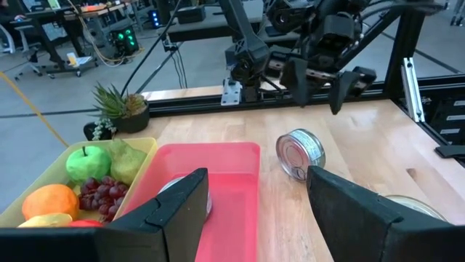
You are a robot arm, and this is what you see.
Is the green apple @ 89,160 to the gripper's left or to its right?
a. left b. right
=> a
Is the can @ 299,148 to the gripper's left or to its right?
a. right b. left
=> a
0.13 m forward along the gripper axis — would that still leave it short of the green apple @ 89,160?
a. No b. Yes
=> b
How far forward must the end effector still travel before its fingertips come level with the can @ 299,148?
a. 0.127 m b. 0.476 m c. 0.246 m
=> c
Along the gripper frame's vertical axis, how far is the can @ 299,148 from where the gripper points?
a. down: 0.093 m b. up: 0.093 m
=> a
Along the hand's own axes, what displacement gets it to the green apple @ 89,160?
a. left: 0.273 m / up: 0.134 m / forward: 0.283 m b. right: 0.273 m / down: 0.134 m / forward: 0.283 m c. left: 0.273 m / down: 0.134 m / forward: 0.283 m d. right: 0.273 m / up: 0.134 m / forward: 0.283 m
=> c
